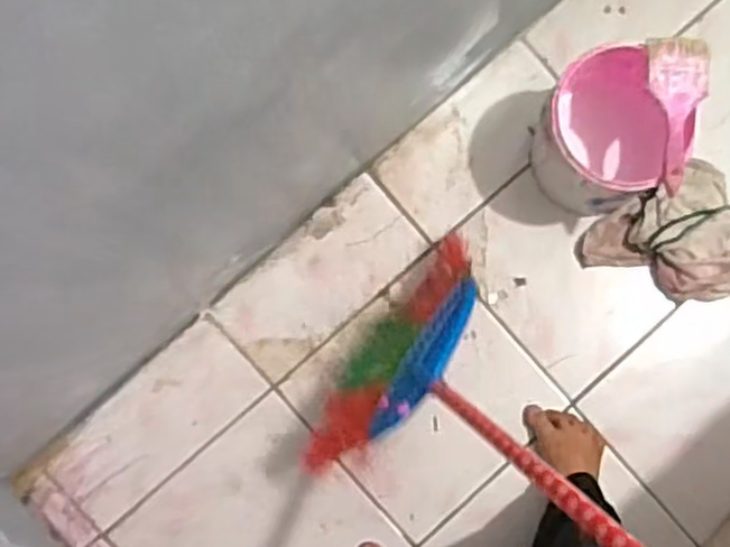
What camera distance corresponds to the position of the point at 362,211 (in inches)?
42.51

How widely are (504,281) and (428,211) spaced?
137 mm

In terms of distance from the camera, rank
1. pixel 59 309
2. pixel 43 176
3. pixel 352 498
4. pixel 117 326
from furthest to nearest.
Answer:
pixel 352 498 → pixel 117 326 → pixel 59 309 → pixel 43 176

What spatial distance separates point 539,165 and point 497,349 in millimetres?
253

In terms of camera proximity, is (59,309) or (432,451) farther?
(432,451)

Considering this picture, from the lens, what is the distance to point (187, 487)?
3.430ft

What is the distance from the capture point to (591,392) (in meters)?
1.076

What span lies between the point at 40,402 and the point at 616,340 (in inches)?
27.73

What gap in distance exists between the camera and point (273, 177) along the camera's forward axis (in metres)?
0.872

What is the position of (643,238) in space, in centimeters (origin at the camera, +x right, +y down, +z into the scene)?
(37.1, -4.8, 104.4)

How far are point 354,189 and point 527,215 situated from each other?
0.238m

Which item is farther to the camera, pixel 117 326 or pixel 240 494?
pixel 240 494

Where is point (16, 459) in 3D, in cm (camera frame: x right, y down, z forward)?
(-40.6, 22.0, 98.7)

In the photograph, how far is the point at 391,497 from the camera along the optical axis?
1.035 metres

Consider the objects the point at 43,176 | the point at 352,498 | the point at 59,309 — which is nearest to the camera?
the point at 43,176

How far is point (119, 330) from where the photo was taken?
915 millimetres

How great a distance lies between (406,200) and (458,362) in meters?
0.228

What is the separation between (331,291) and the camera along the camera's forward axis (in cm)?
107.4

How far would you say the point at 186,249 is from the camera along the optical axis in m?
0.855

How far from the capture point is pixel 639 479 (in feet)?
3.325

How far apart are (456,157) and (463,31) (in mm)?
199

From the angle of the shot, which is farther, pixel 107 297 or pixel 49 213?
pixel 107 297

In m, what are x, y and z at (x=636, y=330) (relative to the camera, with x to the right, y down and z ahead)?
(0.365, 0.075, 1.045)
